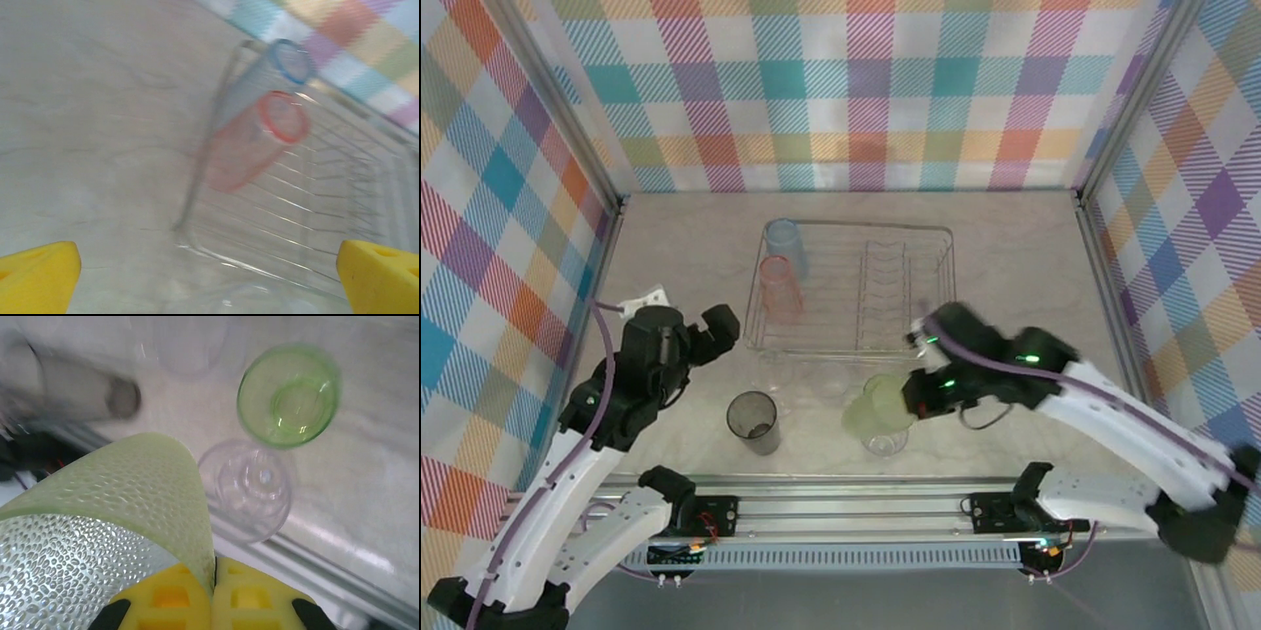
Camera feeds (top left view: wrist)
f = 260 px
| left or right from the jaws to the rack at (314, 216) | Right. |
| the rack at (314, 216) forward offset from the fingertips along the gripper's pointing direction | 0.288m. |
